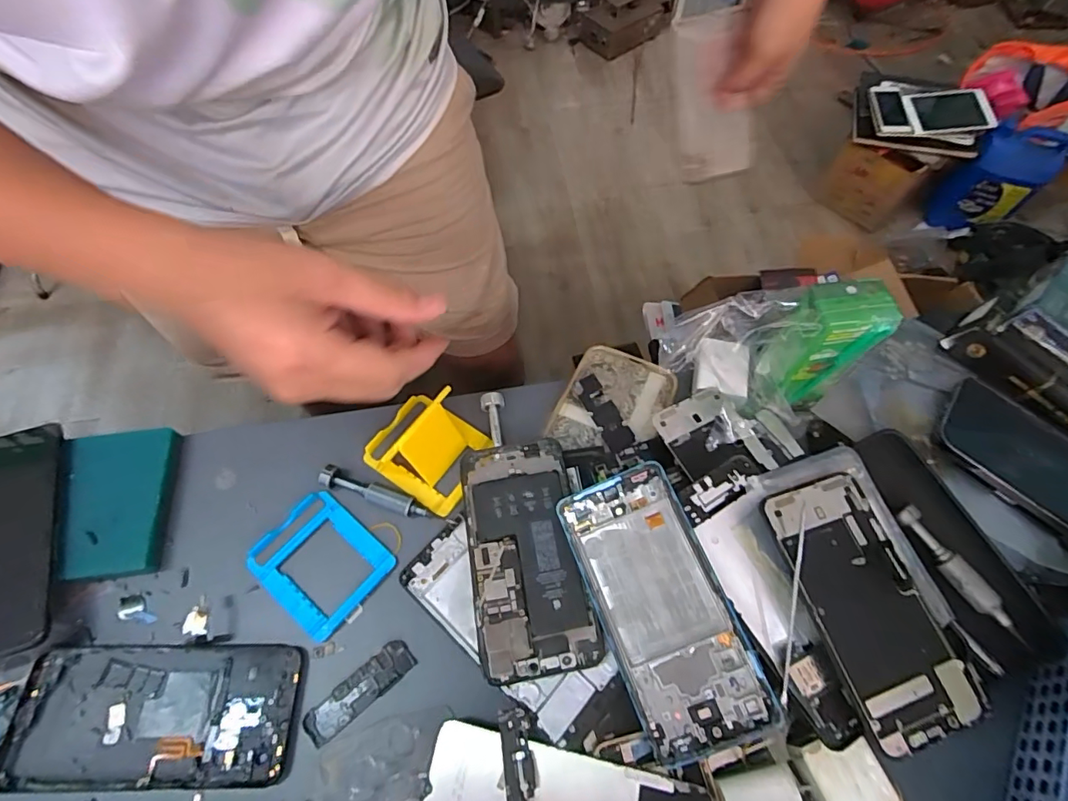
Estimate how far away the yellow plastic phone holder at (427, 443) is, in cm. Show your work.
Edge pixels: (450, 388), (384, 477)
True size across the view: about 8.3 cm
Size in pixels = sqrt((450 - 384)^2 + (477 - 388)^2) = 111 px
Focal length: about 520 px
Distance = focal length * true size / size in pixels = 520 * 8.3 / 111 = 38.9 cm
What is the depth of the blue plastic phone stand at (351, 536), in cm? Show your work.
Edge pixels: (274, 527), (357, 609)
True size across the view: about 8.3 cm
Size in pixels = sqrt((357 - 274)^2 + (609 - 527)^2) = 117 px
Distance = focal length * true size / size in pixels = 520 * 8.3 / 117 = 36.9 cm
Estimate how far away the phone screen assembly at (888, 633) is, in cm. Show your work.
Edge pixels: (799, 485), (938, 740)
True size across the view: about 16.9 cm
Size in pixels = sqrt((938 - 799)^2 + (740 - 485)^2) = 290 px
Distance = focal length * true size / size in pixels = 520 * 16.9 / 290 = 30.3 cm
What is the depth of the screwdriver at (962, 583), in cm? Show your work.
Edge pixels: (900, 512), (1025, 643)
True size across the view: about 11.6 cm
Size in pixels = sqrt((1025 - 900)^2 + (643 - 512)^2) = 181 px
Distance = focal length * true size / size in pixels = 520 * 11.6 / 181 = 33.3 cm
